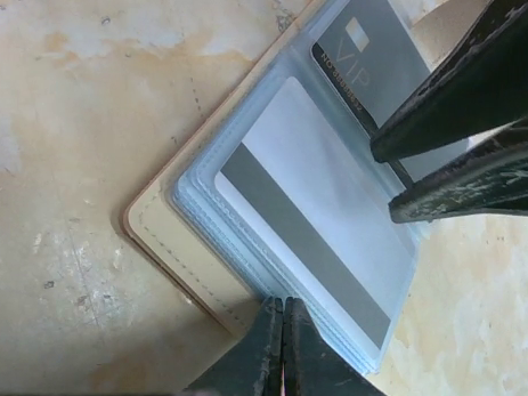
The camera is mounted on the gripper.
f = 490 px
TCP to the grey credit card along tool axis: 9 cm
the grey credit card lateral side: right
